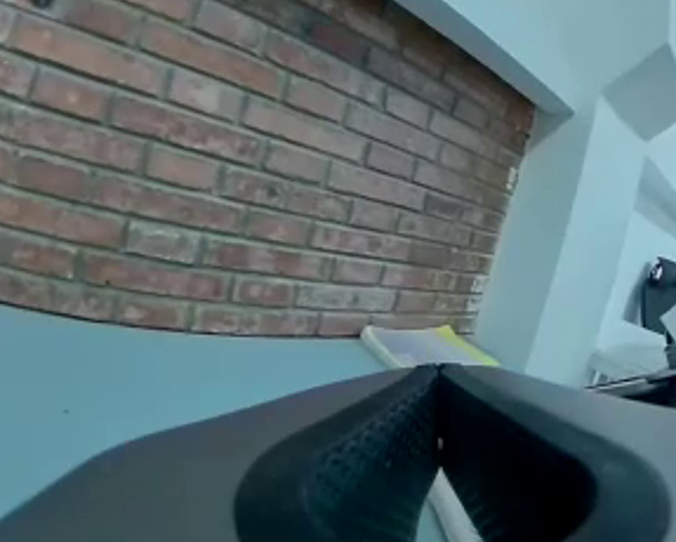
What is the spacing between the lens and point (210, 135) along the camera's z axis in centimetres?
53.9

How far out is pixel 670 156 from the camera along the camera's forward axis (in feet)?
3.40

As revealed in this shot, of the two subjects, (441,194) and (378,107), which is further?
(441,194)

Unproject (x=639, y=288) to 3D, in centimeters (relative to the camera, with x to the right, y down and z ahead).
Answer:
(172.3, 18.9, 163.0)

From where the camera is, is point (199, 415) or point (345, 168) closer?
point (199, 415)

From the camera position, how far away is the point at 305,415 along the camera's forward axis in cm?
9.0

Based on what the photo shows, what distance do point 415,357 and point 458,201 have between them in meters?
0.37

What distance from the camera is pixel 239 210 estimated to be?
0.60m

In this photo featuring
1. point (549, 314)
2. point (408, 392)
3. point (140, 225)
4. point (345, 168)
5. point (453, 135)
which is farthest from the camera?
point (549, 314)

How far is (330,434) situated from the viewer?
0.08 meters

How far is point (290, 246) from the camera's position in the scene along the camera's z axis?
2.173 ft

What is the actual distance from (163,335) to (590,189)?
3.199 feet

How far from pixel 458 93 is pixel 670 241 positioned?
2.24m

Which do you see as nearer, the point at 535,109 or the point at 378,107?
the point at 378,107

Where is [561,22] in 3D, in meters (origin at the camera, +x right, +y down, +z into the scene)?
(0.498, -0.568, 0.578)

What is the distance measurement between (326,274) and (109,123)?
1.470 feet

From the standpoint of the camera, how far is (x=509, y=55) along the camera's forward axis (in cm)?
55.6

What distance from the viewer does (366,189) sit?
0.69 metres

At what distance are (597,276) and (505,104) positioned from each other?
57.2 centimetres

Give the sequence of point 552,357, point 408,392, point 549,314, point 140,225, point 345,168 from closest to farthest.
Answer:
point 408,392
point 140,225
point 345,168
point 549,314
point 552,357

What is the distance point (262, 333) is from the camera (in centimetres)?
69.5

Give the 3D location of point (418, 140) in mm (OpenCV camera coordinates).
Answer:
(162, -273, 697)

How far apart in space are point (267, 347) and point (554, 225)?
707 mm
